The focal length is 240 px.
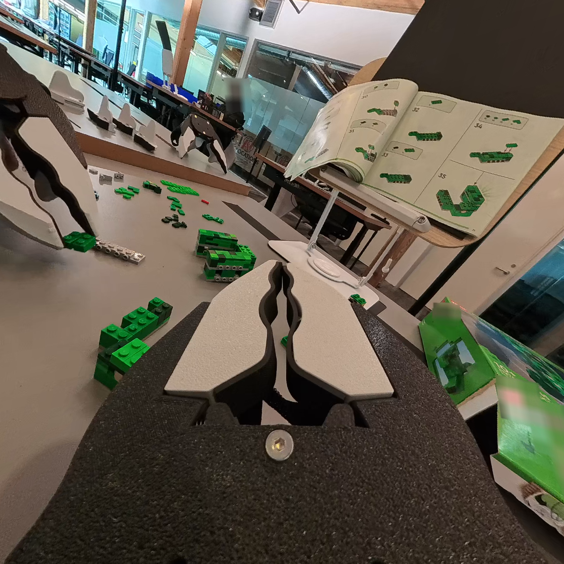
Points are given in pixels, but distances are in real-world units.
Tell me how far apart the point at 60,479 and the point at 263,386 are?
107mm

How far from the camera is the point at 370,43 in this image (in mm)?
3453

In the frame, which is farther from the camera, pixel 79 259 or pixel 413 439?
pixel 79 259

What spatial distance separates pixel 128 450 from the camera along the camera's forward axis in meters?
0.052

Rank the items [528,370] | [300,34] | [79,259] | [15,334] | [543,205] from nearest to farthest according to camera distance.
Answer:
[15,334], [79,259], [528,370], [543,205], [300,34]

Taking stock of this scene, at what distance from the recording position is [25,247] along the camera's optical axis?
19.2 centimetres

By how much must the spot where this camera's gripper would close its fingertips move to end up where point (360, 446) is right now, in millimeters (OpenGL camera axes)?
(16, -44, 94)

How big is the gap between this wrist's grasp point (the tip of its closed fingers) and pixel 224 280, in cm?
15.3

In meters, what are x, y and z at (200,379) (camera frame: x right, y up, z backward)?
(-0.023, -0.027, -0.066)

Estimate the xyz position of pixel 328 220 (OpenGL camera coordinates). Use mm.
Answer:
(471, 627, -2411)

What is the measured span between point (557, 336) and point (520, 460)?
3.800 meters

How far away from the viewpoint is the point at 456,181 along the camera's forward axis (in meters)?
0.344

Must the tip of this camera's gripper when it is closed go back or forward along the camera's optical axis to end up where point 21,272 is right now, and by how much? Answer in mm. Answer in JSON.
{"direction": "forward", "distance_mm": 29}

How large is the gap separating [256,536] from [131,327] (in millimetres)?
151

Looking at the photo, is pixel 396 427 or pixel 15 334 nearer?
pixel 396 427

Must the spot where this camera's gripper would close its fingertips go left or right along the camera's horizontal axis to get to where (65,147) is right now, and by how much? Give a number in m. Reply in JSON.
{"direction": "left", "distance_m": 0.173}

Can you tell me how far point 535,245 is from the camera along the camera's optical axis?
2718 mm

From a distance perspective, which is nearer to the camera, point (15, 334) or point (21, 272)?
point (15, 334)

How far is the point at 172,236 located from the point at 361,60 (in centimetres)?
480.0

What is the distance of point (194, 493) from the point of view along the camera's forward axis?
1.69 inches

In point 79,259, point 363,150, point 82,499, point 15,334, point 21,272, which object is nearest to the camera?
point 82,499

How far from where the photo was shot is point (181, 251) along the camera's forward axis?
299mm

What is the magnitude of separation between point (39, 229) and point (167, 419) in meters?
0.195

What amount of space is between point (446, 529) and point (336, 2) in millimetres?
5665

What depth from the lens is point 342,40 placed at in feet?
12.080

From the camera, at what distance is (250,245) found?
421mm

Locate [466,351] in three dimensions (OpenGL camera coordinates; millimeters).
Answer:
(220, -83, -283)
